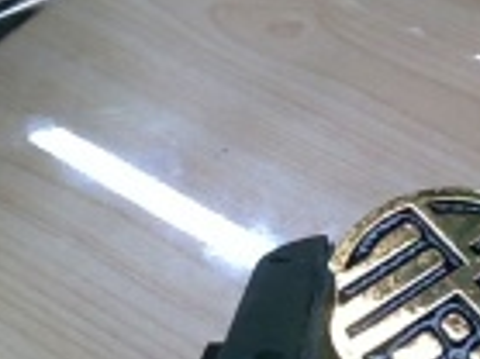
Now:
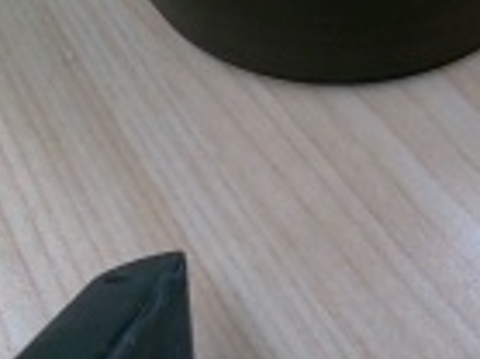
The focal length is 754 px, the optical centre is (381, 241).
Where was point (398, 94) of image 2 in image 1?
out of view
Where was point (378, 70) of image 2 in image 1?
out of view
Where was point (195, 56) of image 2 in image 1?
out of view
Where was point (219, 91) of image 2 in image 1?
out of view
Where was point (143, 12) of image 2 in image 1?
out of view
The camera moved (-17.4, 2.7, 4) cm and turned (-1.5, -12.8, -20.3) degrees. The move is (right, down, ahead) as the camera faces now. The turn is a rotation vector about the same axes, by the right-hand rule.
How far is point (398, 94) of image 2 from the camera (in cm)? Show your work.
Same point in image 1: out of view, so can't triangulate
Depth by eye ≈ 13.1 cm
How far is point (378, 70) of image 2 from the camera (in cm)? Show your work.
Same point in image 1: out of view, so can't triangulate
Depth by eye ≈ 12.9 cm
